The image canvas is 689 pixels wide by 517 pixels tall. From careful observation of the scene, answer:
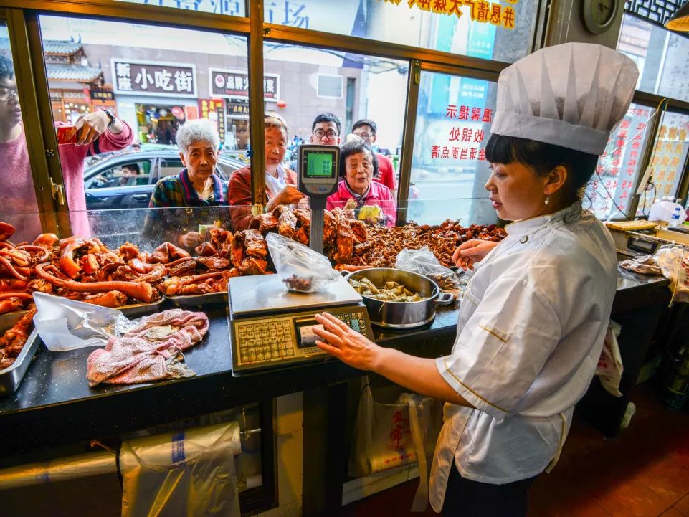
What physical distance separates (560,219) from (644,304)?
1.96 m

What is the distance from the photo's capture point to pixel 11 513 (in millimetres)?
1328

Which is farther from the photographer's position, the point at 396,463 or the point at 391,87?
the point at 391,87

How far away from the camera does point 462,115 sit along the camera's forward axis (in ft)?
14.8

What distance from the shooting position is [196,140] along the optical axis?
2.87 meters

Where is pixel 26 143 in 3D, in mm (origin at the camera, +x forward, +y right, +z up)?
(2642, -2280, 824)

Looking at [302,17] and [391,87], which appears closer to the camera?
[302,17]

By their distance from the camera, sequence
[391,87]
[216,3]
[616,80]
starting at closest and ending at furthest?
[616,80], [216,3], [391,87]

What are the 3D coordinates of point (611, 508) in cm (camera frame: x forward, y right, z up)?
(230, 160, -150)

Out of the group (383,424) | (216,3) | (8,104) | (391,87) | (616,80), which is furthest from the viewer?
(391,87)

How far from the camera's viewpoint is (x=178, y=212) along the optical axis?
2153 mm

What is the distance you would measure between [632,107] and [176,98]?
7.66 metres

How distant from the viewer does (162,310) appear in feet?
5.30

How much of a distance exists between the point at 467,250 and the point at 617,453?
2225mm

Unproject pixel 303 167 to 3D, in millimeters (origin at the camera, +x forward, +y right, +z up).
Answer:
(1472, -161, 357)

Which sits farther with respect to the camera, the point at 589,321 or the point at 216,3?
the point at 216,3

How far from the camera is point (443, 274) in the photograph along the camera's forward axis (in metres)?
1.99

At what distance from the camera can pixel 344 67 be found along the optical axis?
8065 mm

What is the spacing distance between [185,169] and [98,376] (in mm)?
2164

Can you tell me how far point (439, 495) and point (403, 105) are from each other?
140 inches

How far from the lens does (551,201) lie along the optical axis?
108cm

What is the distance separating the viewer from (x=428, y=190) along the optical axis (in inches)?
256

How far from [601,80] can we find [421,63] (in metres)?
3.05
